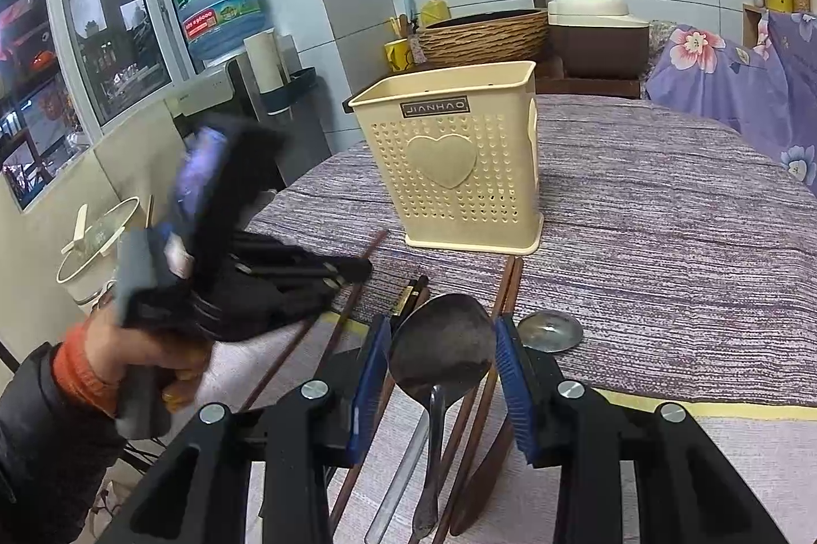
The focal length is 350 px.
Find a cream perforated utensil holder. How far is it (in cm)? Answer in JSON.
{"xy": [452, 137], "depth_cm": 25.0}
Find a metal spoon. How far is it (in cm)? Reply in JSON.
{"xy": [442, 351], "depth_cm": 11.4}
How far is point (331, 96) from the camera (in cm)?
100.1
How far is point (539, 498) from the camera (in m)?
0.15
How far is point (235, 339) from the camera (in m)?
0.14
